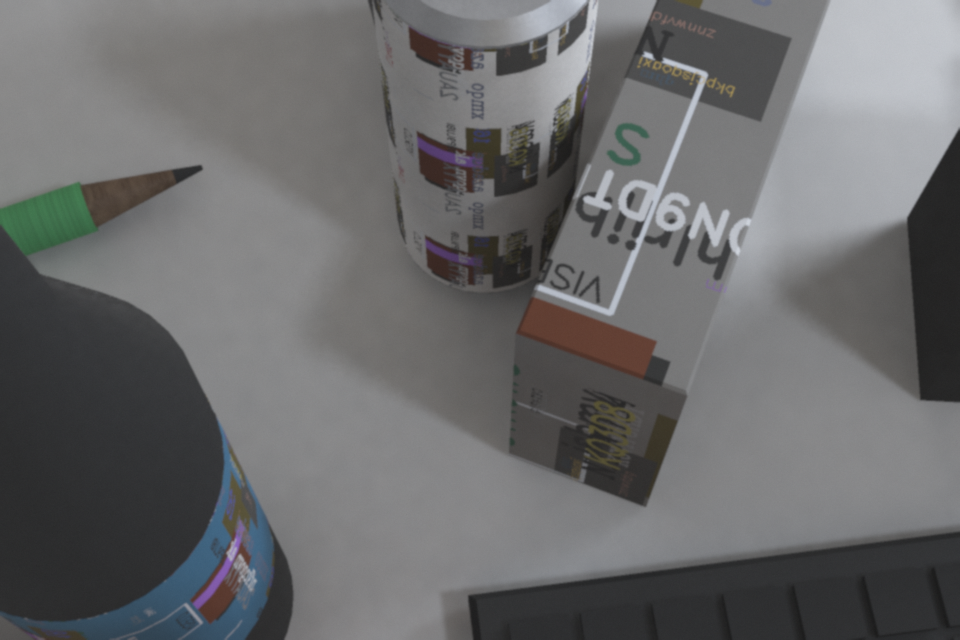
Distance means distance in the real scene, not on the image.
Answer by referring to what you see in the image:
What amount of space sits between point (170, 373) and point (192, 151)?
8.00 inches

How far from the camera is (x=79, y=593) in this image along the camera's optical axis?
254 mm

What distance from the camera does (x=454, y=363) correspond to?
0.415 metres

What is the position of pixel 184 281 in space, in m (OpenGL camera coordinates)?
(-0.090, 0.012, -0.426)

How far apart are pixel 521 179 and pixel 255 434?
0.367ft

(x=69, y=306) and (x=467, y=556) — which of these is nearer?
(x=69, y=306)

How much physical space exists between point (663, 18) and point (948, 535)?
15.9cm

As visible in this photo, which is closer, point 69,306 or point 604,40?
point 69,306

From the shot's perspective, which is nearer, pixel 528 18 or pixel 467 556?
pixel 528 18

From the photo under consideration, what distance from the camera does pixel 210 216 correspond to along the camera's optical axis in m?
0.435

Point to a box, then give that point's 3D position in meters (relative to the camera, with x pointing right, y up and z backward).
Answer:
(654, 238), at (0.041, 0.019, -0.332)

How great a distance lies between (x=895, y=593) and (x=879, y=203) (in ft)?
0.420

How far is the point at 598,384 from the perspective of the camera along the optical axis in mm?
331

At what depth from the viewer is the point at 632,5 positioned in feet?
1.535

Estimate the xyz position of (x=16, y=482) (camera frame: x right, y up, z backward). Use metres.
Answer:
(-0.075, -0.026, -0.227)

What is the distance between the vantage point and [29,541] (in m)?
0.238

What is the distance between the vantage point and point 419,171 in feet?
1.202

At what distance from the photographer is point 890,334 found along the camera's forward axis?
1.375ft
